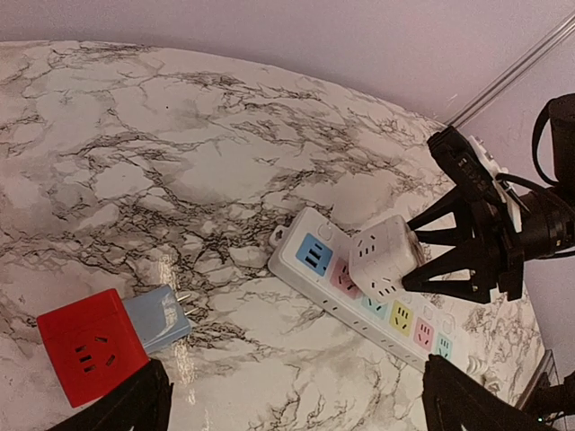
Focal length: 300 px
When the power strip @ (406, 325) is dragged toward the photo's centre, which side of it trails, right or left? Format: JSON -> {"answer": "right"}
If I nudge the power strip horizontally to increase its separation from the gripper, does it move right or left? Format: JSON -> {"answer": "right"}
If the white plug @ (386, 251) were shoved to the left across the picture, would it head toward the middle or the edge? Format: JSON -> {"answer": "the middle"}
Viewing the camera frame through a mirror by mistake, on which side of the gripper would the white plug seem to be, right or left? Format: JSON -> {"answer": "left"}
